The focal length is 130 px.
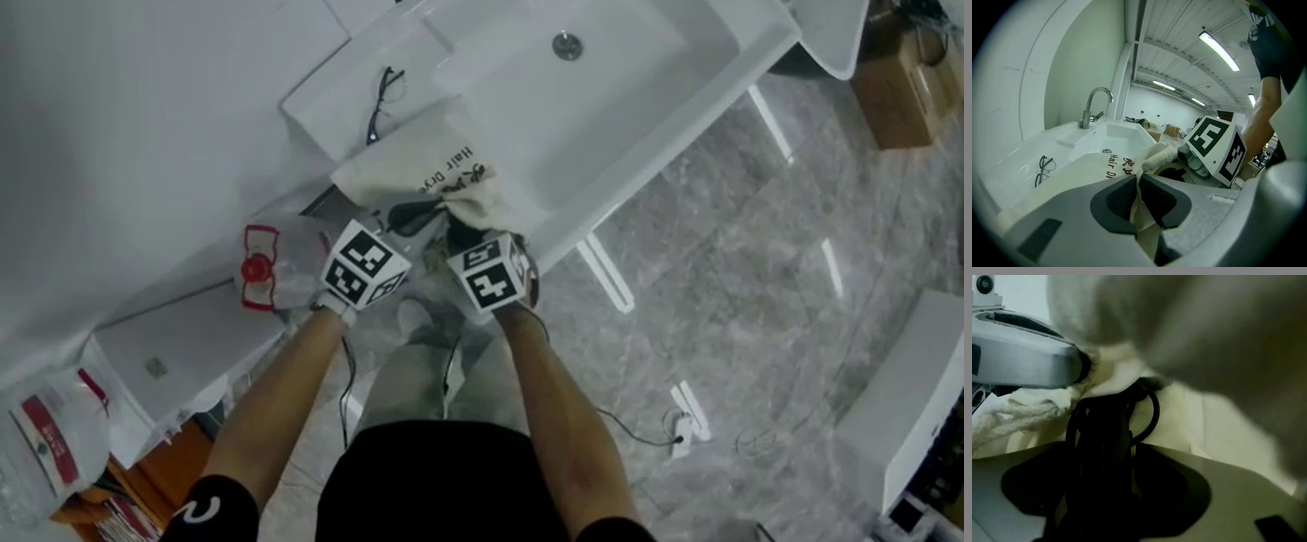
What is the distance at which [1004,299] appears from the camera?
0.493 feet

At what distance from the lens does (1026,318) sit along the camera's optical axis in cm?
5.9

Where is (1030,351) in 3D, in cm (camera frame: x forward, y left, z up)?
(3.9, 4.8, 2.4)

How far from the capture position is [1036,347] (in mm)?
39

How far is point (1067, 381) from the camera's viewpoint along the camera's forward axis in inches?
2.23

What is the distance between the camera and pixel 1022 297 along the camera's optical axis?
0.579ft

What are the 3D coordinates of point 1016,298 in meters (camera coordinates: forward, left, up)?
(0.170, 0.366, 0.333)

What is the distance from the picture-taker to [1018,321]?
0.183 ft

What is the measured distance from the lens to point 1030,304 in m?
0.20

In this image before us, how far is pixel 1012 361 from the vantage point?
0.120 ft

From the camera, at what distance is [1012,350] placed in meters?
0.03

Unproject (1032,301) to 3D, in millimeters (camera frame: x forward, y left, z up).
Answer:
(199, 311, 317)
